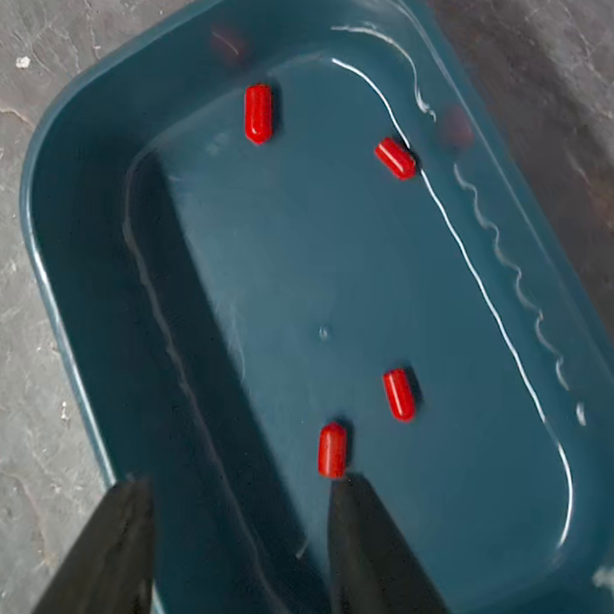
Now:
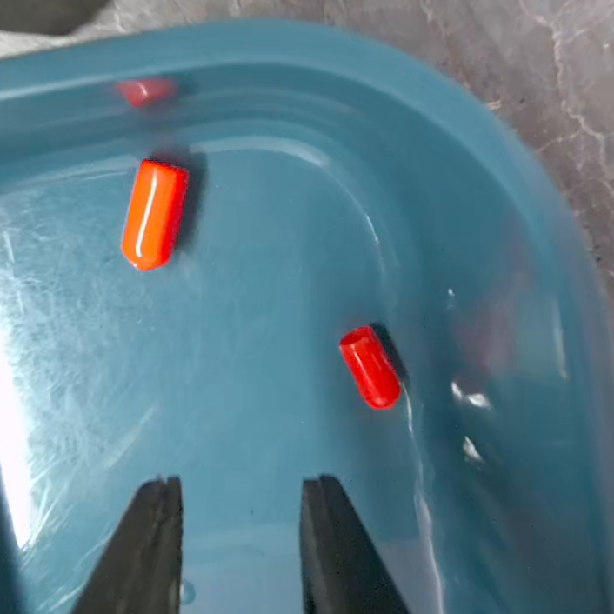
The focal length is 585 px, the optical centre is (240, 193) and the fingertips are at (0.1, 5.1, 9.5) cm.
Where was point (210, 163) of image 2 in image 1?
[280, 80]
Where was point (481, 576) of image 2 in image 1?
[498, 266]
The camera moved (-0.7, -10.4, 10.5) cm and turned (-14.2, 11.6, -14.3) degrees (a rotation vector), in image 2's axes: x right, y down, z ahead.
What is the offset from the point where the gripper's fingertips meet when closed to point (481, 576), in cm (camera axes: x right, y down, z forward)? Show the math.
In image 1: (498, 266)
Lens distortion: small
With the camera's turn undone = (498, 266) rotated by (14.2, -11.6, 14.3) degrees = (359, 164)
Parallax in y = 164 - 576 = -412 px
Pixels from centre = 164 - 193 = -29 px
Depth = (focal length * move down - pixels from centre * move ahead) / parallax = (585 * (-10.4) - (-29) * 10.5) / (-412) = (-6084 - (-304.5)) / (-412) = -5779.5 / (-412) = 14.0 cm
Right of the camera: about 5.8 cm
Down from the camera: about 8.6 cm
From the fingertips = (right, down, depth) - fingertips = (5.8, 8.6, 14.0) - (0.1, 5.1, 9.5) = (5.7, 3.5, 4.5) cm
Is that point where the fingertips would close? no
